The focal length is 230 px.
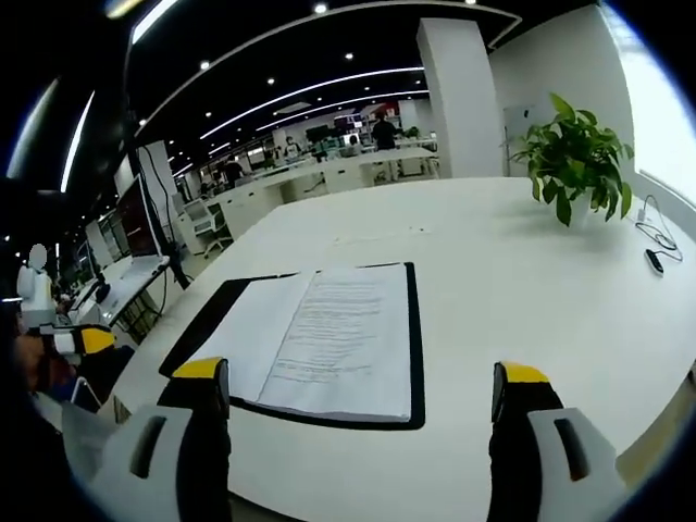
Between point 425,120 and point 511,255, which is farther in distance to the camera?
point 425,120

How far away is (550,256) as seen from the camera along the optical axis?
0.361m

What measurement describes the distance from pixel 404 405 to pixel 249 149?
6.654 metres

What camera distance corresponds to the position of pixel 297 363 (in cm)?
28.3

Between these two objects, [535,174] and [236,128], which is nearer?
[535,174]

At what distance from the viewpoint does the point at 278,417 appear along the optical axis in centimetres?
22.4

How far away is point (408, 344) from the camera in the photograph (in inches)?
10.99

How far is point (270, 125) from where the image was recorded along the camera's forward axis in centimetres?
498.2

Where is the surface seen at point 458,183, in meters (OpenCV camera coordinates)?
(0.456, -0.378, 0.916)

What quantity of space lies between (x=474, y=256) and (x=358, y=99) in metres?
6.488

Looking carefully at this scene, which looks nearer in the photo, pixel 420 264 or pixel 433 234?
pixel 420 264

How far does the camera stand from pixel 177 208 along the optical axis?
9.370ft

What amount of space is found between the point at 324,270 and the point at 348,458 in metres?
0.364

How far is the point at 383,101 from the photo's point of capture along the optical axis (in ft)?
16.845

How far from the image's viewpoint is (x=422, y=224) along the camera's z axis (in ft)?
1.971

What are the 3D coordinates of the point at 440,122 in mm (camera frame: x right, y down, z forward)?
(1013, -1748, 2244)

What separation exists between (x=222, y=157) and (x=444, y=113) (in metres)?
5.604
